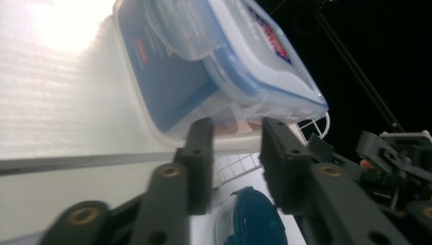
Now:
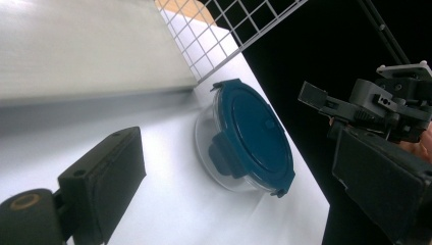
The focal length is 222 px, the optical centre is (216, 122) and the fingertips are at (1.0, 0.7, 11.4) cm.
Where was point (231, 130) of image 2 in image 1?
[240, 231]
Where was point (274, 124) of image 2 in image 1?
[277, 223]
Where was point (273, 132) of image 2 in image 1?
[274, 230]
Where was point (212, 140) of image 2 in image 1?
[227, 239]
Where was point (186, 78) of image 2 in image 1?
[215, 180]
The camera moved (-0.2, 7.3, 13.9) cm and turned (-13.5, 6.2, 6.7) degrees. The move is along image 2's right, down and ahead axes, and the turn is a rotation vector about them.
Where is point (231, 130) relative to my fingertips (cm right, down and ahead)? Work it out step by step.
Same point in image 1: (240, 231)
Lens distortion: small
Corrected for the turn = (240, 231) rotated by (13.5, -6.2, -6.7) degrees = (223, 170)
Disparity in y = 170 - 130 = 40 px
Pixels from centre = 170 - 122 = 48 px
Depth = (focal length · move down - pixels from centre · move ahead) / disparity = (222 · 7.3 - 48 · 13.9) / 40 = (1620.6 - 667.2) / 40 = 953.4 / 40 = 23.8 cm
Right of the camera = (x - centre x) · depth / focal length = (231 - 216) · 23.8 / 222 = 1.6 cm
Down from the camera = (y - centre y) · depth / focal length = (130 - 122) · 23.8 / 222 = 0.9 cm
From the fingertips = (right, down, depth) - fingertips = (1.6, 0.9, 23.8) - (1.0, 0.7, 11.4) = (0.6, 0.2, 12.4) cm
Would closing now pinch that exact spot? no
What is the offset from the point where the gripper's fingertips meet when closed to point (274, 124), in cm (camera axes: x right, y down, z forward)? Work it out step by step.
Same point in image 1: (277, 223)
Lens distortion: small
Corrected for the turn = (277, 223) rotated by (13.5, -6.2, -6.7) degrees = (256, 158)
Disparity in y = 158 - 124 = 34 px
Pixels from centre = 158 - 122 = 36 px
Depth = (focal length · move down - pixels from centre · move ahead) / disparity = (222 · 7.3 - 36 · 13.9) / 34 = (1620.6 - 500.4) / 34 = 1120.2 / 34 = 32.9 cm
Right of the camera = (x - centre x) · depth / focal length = (274 - 216) · 32.9 / 222 = 8.6 cm
Down from the camera = (y - centre y) · depth / focal length = (124 - 122) · 32.9 / 222 = 0.3 cm
From the fingertips = (right, down, depth) - fingertips = (8.6, 0.3, 32.9) - (1.0, 0.7, 11.4) = (7.6, -0.4, 21.5) cm
Would closing now pinch that exact spot? no
